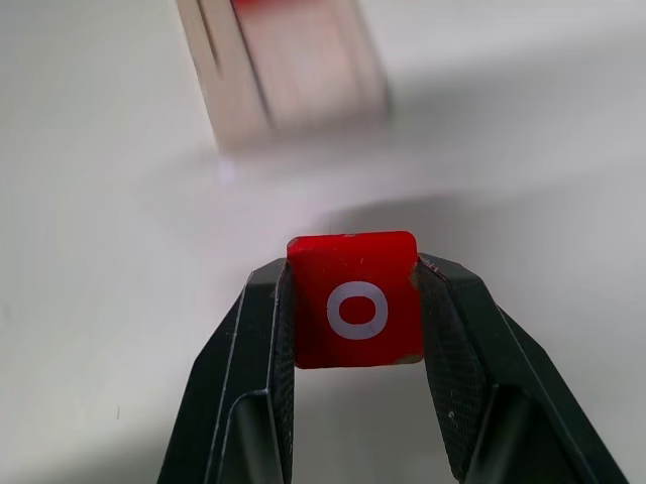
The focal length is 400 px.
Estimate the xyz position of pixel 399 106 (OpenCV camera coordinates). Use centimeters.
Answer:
(2.9, -4.7, 13.9)

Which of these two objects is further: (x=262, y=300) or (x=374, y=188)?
(x=374, y=188)

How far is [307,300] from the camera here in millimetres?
94

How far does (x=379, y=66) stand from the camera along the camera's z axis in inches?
5.55

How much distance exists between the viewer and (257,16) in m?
0.141

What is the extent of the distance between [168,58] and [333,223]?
0.084m

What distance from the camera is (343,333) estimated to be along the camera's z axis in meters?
0.094

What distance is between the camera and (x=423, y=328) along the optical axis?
0.091 m

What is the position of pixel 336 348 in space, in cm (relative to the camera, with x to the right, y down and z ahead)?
(0.4, 2.5, 9.4)

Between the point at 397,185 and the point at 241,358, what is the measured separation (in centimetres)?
8.9

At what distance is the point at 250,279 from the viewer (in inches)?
3.32

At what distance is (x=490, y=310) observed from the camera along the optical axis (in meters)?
0.069

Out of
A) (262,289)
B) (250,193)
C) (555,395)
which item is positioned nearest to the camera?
(555,395)

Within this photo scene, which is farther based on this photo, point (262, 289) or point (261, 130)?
point (261, 130)

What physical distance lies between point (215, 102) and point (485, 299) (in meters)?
0.109

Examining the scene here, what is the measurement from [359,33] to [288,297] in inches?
4.17

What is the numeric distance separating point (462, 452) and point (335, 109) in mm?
109

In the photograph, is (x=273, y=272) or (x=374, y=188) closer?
(x=273, y=272)

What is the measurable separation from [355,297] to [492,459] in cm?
4.2

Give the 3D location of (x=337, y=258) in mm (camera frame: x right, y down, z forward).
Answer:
(5, 4, 94)

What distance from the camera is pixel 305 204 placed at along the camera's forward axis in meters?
0.133

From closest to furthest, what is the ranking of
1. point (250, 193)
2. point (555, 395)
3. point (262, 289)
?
point (555, 395) → point (262, 289) → point (250, 193)

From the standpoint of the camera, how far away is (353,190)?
0.441 feet
